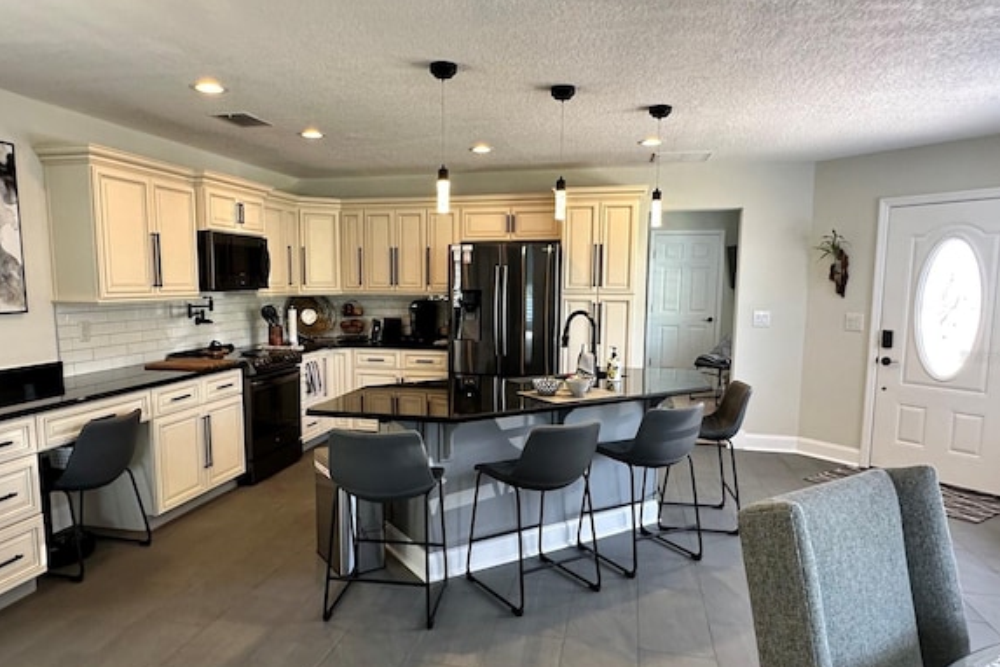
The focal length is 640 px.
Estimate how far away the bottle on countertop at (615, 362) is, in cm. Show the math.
Edges: (617, 347), (612, 382)
Actual size ≈ 19.9 cm
Apparent size = √((617 - 612)² + (382 - 347)²) = 35 px
Depth = focal length × actual size / apparent size = 640 × 19.9 / 35 = 363.9 cm
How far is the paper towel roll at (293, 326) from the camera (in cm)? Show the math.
Edges: (291, 306), (292, 347)
Actual size ≈ 35.7 cm
Apparent size = √((292 - 291)² + (347 - 306)²) = 41 px
Depth = focal length × actual size / apparent size = 640 × 35.7 / 41 = 557.3 cm
